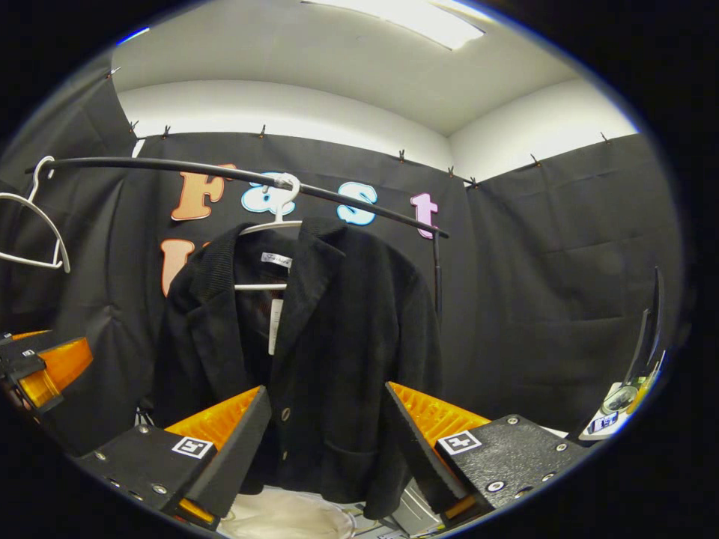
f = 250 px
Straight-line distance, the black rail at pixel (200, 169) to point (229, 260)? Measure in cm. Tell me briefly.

As the crow flies, the black rail at pixel (200, 169) to point (229, 260) is 16.9 centimeters.

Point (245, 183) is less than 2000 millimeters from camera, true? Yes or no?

Yes

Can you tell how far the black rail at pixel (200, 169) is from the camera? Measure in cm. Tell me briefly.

The camera is separated from the black rail at pixel (200, 169) by 27.1 centimeters.

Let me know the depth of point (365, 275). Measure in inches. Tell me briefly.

Looking through the camera, point (365, 275) is about 11.8 inches away.

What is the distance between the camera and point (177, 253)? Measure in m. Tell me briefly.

The z-distance from the camera to point (177, 253) is 0.808 meters.

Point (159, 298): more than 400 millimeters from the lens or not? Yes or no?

Yes

